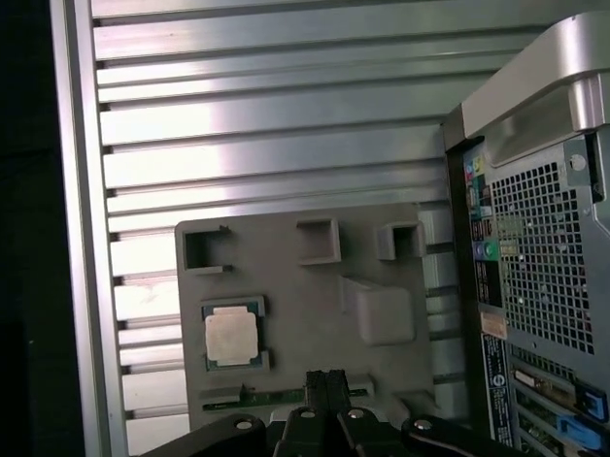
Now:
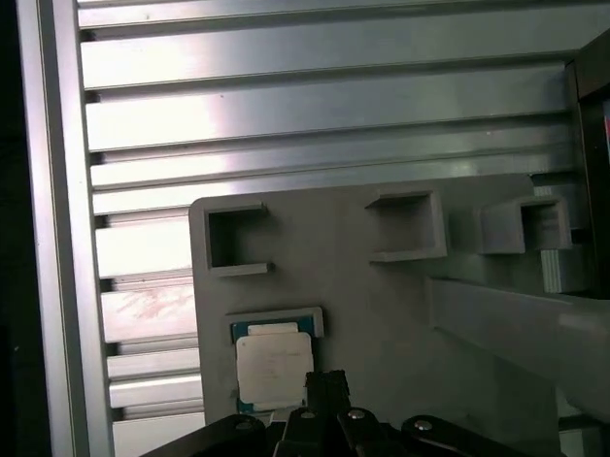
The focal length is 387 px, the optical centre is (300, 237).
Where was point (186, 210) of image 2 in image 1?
[172, 229]
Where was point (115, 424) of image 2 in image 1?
[124, 377]
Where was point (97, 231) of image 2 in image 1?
[111, 243]
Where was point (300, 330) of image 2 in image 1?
[248, 311]
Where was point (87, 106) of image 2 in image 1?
[105, 156]
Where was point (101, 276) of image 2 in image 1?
[114, 275]
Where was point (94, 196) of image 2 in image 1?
[109, 219]
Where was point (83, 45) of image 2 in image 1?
[101, 114]
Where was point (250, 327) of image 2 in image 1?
[214, 309]
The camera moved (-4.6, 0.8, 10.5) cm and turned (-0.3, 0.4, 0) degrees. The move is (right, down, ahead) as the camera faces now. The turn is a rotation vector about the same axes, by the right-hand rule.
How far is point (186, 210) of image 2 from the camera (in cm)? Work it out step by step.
In image 1: (172, 229)
Lens distortion: small
With the camera's turn undone = (172, 229) rotated by (0.3, -0.4, 0) degrees = (169, 227)
Parallax in x = 169 - 186 = -17 px
Pixels from centre = 169 - 300 = -131 px
Depth = (focal length × move right - pixels from centre × move ahead) / parallax = (387 × (-4.6) - (-131) × 10.5) / (-17) = (-1780.2 - (-1375.5)) / (-17) = -404.7 / (-17) = 23.8 cm
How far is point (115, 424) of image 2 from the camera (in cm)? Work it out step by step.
In image 1: (124, 377)
Lens distortion: small
With the camera's turn undone = (124, 377) rotated by (0.3, -0.4, 0) degrees = (121, 375)
Parallax in y = 375 - 424 = -49 px
Pixels from centre = 375 - 237 = 138 px
Depth = (focal length × move down - pixels from centre × move ahead) / parallax = (387 × 0.8 - 138 × 10.5) / (-49) = (309.6 - 1449) / (-49) = -1139.4 / (-49) = 23.3 cm
